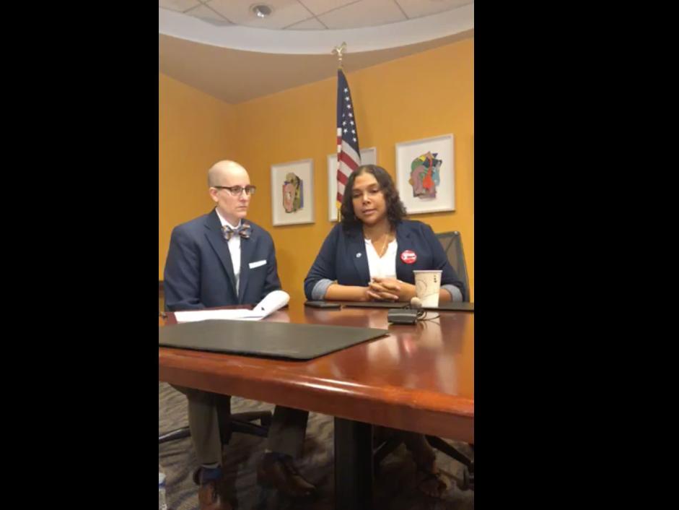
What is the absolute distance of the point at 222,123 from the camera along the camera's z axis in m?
3.96

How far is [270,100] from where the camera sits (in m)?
3.90

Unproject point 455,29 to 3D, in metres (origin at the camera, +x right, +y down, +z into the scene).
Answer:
(0.80, -1.56, 3.02)

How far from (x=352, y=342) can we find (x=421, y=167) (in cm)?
277

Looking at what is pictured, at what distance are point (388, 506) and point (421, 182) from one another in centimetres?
240

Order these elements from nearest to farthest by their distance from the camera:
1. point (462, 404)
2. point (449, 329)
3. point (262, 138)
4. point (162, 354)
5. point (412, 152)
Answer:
1. point (462, 404)
2. point (162, 354)
3. point (449, 329)
4. point (412, 152)
5. point (262, 138)

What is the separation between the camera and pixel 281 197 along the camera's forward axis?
12.7 feet

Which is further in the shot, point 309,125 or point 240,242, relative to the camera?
point 309,125

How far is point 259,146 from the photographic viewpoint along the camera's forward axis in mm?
3997

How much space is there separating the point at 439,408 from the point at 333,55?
3.32m

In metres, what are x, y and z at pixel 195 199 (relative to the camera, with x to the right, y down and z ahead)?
(-1.24, -0.48, 3.67)

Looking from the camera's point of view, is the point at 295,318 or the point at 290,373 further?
the point at 295,318

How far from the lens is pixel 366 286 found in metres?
1.91

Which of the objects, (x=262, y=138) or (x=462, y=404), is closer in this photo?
(x=462, y=404)

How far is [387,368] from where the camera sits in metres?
0.56

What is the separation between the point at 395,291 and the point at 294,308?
0.35 meters

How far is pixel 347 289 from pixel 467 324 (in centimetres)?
75

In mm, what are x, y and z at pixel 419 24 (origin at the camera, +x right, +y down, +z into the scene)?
(571, -1642, 3111)

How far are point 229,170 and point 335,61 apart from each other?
1.81 metres

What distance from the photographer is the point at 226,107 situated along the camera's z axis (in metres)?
4.00

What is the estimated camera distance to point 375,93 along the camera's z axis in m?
3.49

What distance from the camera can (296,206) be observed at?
3.80 metres

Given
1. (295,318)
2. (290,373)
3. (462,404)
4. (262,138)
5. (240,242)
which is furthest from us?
(262,138)
